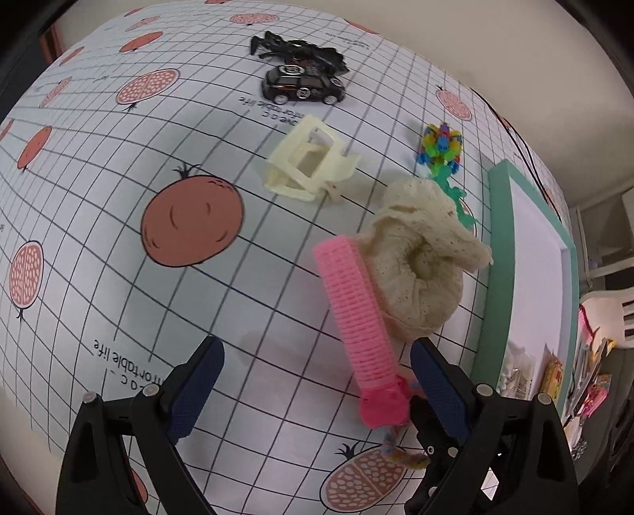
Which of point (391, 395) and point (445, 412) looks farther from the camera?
point (391, 395)

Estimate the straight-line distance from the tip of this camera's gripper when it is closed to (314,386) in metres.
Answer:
0.033

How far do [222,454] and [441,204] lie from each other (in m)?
0.212

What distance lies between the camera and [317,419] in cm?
12.9

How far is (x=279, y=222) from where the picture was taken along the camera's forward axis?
14.9 centimetres

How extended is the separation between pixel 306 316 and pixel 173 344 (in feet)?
0.267

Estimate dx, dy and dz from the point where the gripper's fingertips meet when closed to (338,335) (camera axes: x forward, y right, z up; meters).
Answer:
(0.012, 0.014, -0.003)

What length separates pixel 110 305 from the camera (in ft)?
0.371

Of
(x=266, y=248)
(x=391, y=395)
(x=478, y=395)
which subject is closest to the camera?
(x=478, y=395)

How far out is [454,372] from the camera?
0.078 metres

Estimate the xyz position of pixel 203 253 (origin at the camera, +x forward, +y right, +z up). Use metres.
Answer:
(0.134, -0.067, 0.011)

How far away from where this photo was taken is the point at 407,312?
12.9 cm

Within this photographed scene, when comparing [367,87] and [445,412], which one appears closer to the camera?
[445,412]

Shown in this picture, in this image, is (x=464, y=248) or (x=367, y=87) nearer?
(x=464, y=248)

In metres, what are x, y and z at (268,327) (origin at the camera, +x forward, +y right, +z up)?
(0.135, -0.027, -0.032)

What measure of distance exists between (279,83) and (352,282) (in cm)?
16.3

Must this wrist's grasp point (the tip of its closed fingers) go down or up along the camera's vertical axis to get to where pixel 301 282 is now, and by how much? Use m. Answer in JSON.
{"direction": "up", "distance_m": 0.028}

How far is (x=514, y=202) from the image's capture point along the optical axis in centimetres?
21.9

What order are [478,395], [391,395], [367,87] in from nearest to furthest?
[478,395], [391,395], [367,87]

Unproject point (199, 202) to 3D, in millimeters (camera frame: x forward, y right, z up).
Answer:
(139, -75, 45)

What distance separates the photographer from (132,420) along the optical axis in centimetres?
4.7

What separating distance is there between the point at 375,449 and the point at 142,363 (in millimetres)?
163

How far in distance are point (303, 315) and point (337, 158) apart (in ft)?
0.321

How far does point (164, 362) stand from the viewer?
116 mm

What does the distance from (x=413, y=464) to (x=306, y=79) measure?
0.314 metres

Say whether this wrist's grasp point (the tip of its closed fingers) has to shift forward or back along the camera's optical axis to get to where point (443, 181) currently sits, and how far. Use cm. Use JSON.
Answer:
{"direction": "forward", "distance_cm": 2.8}

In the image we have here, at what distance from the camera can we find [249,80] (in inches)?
6.69
